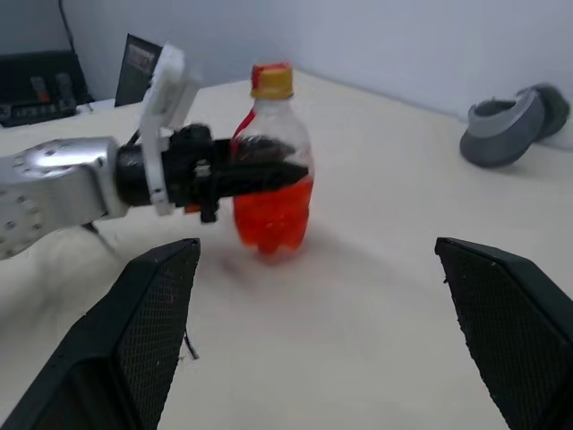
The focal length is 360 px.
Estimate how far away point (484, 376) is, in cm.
8.0
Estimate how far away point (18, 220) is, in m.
0.234
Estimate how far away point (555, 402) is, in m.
0.061
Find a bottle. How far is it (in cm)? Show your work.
Pixel: (271, 219)
Edges: (268, 64), (276, 251)
Span in pixels = √((276 - 268)² + (251 - 64)²) = 187 px
Real span ≈ 16.0 cm
Depth = focal length × real span / span in pixels = 360 × 16.0 / 187 = 30.8 cm
